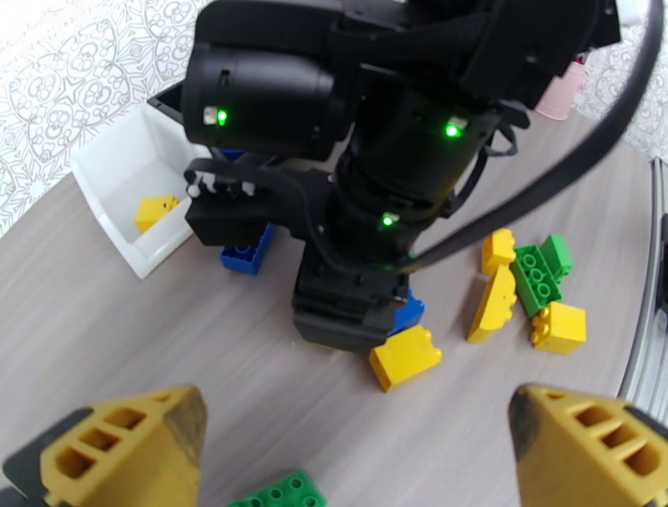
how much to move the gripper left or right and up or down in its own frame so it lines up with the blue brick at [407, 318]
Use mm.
Right: 41 mm / down: 76 mm
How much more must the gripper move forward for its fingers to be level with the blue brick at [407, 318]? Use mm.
~136 mm
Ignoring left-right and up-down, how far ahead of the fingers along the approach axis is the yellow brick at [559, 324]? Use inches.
~5 in
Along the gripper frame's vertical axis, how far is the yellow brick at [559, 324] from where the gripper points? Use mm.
Down: 86 mm
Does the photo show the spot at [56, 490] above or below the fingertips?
Below
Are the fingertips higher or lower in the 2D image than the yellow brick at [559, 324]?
Lower
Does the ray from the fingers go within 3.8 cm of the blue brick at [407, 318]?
No
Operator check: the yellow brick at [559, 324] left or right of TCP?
Right
